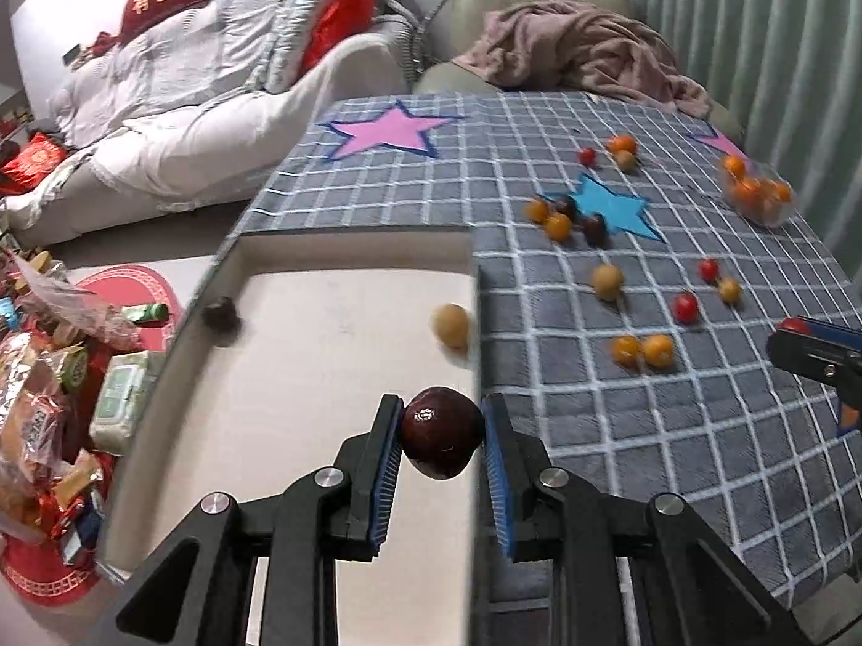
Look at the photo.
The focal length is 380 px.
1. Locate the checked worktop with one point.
(717, 441)
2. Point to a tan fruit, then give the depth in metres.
(452, 326), 0.24 m
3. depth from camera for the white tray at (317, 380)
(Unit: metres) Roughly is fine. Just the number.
0.23
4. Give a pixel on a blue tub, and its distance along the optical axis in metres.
not in frame
